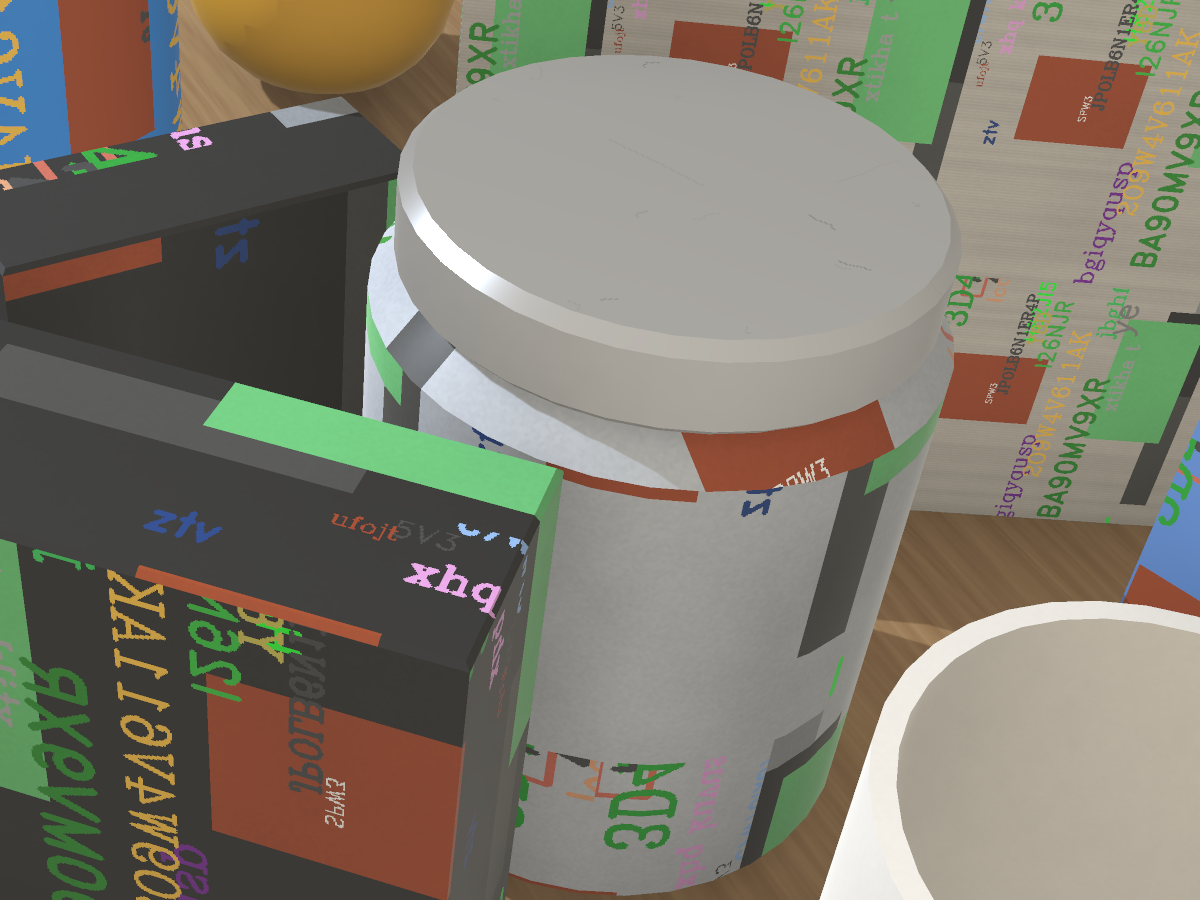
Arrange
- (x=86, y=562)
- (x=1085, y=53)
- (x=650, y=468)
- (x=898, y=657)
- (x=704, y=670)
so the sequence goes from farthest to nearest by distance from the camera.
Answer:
(x=898, y=657)
(x=1085, y=53)
(x=704, y=670)
(x=650, y=468)
(x=86, y=562)

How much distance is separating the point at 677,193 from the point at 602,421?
0.037 metres

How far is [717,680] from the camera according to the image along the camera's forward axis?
243mm

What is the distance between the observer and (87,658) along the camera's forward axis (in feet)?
0.670

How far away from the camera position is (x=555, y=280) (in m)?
0.216

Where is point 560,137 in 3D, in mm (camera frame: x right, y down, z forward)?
(-6, -45, 245)

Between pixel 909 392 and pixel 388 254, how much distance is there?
77 millimetres

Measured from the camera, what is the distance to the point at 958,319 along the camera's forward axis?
1.090 ft

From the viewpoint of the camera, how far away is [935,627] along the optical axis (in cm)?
33.8

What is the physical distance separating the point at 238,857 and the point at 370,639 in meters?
0.049

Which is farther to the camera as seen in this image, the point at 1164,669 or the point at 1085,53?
the point at 1085,53

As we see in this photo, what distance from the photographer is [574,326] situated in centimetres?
21.1

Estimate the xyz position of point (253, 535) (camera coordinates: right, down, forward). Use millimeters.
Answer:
(-40, 10, 200)

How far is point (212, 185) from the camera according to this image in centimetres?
27.9

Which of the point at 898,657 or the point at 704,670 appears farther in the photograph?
the point at 898,657

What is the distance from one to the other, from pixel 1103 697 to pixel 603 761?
75 mm

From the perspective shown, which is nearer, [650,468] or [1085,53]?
[650,468]

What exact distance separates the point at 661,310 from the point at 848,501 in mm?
39

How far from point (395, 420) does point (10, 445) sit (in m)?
0.053

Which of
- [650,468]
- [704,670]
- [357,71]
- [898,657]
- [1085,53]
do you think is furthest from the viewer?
[357,71]

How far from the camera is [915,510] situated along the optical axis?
1.196 feet

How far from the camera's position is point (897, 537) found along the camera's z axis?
25.4 cm

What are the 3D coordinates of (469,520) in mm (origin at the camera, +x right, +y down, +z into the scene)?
(-16, 8, 206)
